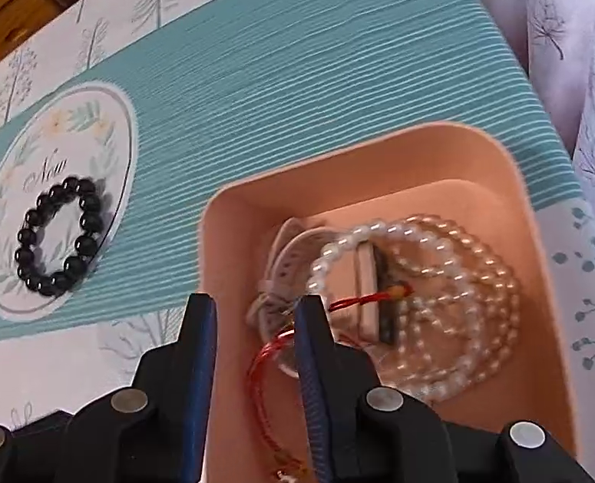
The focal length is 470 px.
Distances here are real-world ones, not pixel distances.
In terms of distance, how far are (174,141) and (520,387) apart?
23.9 centimetres

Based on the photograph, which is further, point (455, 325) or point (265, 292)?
point (265, 292)

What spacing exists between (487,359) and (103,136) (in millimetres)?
293

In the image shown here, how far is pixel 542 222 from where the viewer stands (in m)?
0.182

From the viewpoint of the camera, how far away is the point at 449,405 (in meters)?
0.174

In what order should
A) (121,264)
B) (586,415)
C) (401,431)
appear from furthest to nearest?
1. (121,264)
2. (586,415)
3. (401,431)

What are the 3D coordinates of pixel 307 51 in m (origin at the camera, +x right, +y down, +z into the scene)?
(0.007, -0.113, 0.266)

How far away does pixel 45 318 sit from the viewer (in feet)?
0.942

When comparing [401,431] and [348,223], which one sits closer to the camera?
[401,431]

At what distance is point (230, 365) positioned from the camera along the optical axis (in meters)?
0.184

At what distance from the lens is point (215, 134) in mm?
274

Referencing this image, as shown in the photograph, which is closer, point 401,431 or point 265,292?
point 401,431

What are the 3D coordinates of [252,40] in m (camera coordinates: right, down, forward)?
(-0.028, -0.132, 0.289)

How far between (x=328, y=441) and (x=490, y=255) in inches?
5.30

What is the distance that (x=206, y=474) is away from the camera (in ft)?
0.510

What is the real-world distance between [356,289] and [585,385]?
0.340 feet

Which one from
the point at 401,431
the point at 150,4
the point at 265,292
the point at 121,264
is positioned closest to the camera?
the point at 401,431

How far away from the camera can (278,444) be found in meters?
0.188

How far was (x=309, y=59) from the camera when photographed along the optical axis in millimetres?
263

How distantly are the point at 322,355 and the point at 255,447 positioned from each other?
108mm

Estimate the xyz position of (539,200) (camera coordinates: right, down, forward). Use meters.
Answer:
(0.106, -0.015, 0.186)

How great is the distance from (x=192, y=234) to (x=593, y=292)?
0.203 meters

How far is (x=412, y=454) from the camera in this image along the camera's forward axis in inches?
2.69
